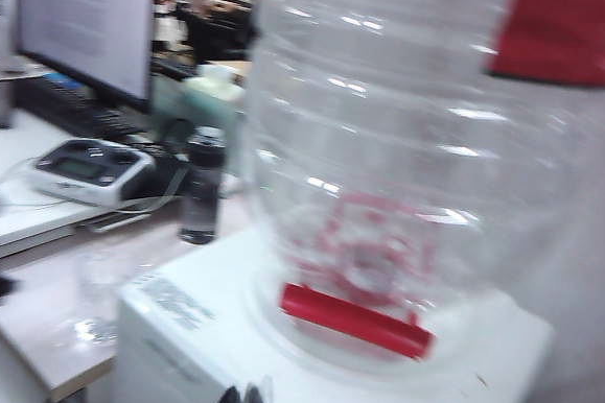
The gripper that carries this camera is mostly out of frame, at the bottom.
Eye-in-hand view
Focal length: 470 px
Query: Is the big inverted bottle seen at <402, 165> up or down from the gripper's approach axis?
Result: Down.
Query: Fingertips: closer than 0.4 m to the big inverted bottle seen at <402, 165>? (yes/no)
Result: Yes.
